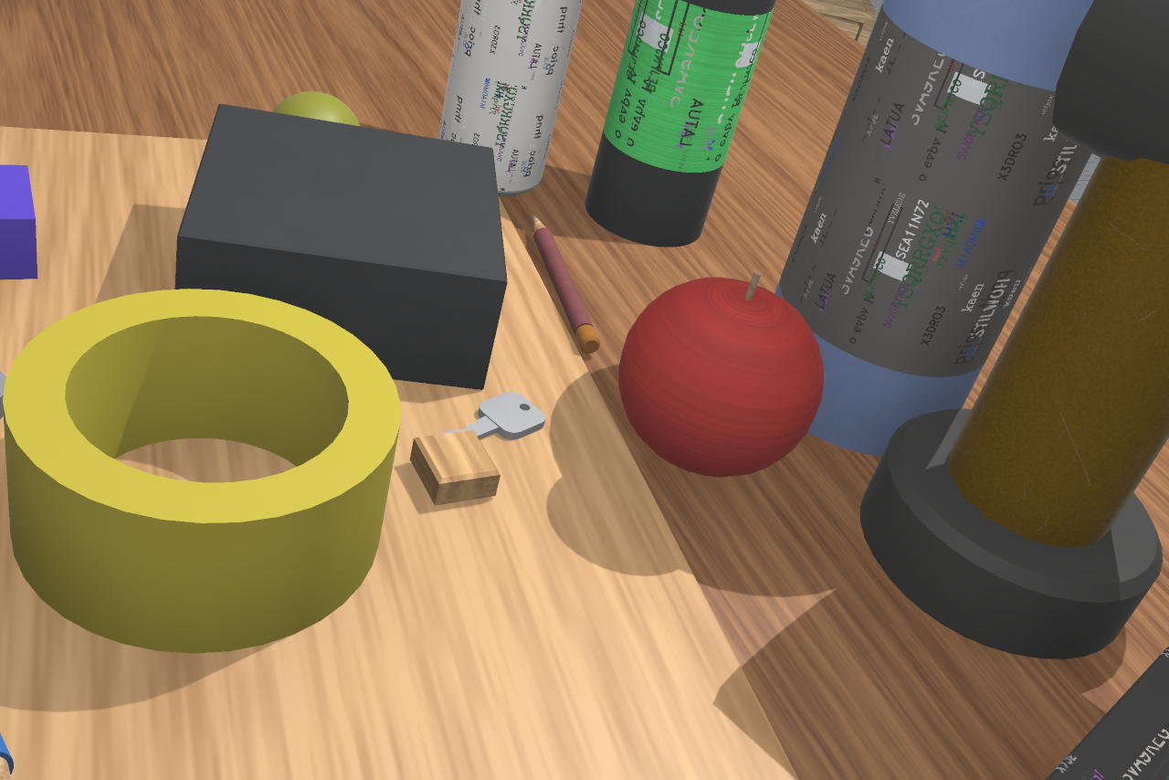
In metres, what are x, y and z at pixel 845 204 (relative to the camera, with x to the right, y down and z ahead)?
(0.095, -0.068, 0.445)

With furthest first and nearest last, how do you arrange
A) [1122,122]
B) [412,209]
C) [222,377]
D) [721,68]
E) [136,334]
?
[721,68] → [412,209] → [222,377] → [136,334] → [1122,122]

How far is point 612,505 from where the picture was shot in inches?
16.48

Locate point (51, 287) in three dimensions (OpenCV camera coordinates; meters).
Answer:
(-0.194, -0.037, 0.446)

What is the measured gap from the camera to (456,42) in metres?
0.554

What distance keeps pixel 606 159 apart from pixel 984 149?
0.208 meters

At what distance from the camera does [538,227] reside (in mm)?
553

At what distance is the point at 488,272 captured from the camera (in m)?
0.427

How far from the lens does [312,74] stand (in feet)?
2.138

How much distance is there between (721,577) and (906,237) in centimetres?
13.7

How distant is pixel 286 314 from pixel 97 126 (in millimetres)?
234

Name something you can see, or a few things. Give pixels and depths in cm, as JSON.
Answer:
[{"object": "box", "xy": [354, 236], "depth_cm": 42.7}, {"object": "block", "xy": [454, 467], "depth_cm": 39.7}]

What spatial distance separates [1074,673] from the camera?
40.6 centimetres

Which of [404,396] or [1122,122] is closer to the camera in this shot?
[1122,122]

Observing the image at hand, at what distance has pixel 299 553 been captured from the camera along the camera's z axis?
0.323 m

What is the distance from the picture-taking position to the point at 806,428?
1.394 feet

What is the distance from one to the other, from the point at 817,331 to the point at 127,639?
26.9cm

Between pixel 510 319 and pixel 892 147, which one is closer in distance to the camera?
pixel 892 147
